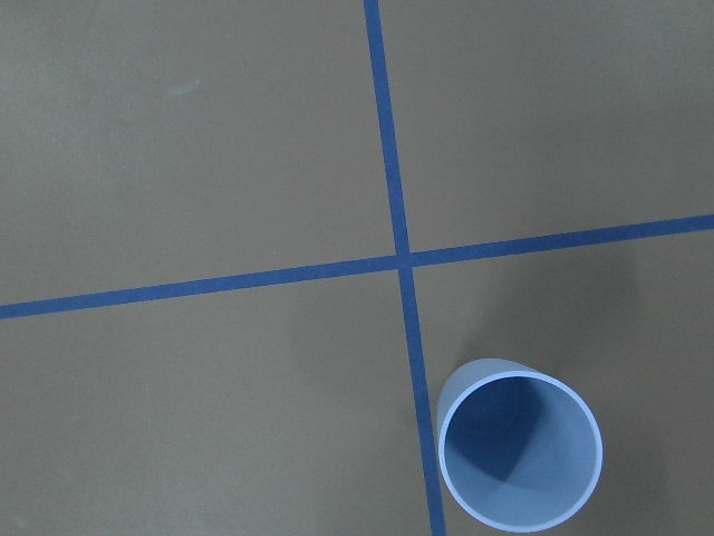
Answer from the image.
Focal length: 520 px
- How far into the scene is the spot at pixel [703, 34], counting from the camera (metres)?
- about 0.348 metres
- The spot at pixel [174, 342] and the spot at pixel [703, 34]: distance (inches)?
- about 16.7 inches
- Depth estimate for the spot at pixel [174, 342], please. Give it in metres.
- about 0.374 metres
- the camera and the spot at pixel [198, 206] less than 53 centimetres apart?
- yes
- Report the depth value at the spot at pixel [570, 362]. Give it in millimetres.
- about 355 millimetres
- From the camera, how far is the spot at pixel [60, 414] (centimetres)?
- about 38.0 centimetres
